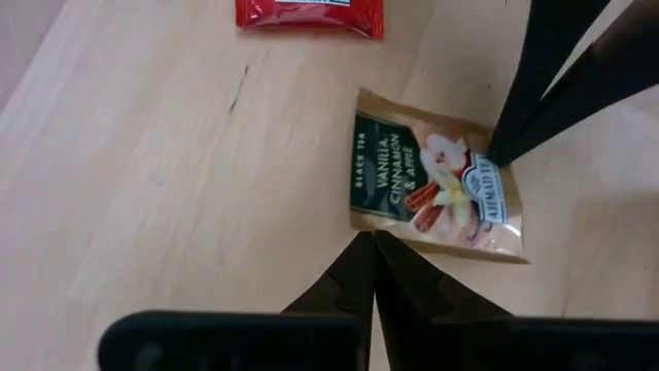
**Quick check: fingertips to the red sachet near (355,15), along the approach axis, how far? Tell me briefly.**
Around 0.069 meters to go.

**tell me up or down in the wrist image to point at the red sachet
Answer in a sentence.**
It's up.

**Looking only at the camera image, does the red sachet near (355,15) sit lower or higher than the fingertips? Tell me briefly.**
In the camera image, the red sachet near (355,15) appears higher than the fingertips.

